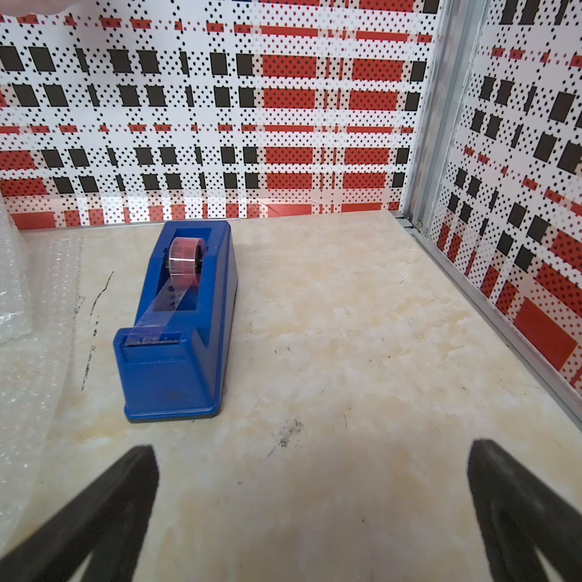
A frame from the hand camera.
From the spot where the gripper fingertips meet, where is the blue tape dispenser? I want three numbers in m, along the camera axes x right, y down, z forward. (-0.083, -0.013, 0.100)
